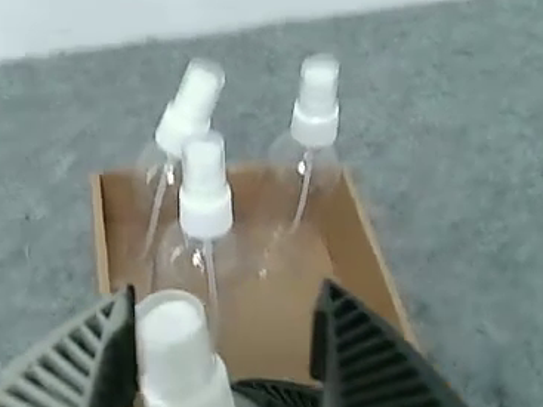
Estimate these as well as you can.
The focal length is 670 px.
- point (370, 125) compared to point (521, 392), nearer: Point (521, 392).
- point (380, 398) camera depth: 9.7 centimetres.
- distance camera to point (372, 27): 60.8 centimetres.
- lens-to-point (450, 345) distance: 42.2 centimetres.
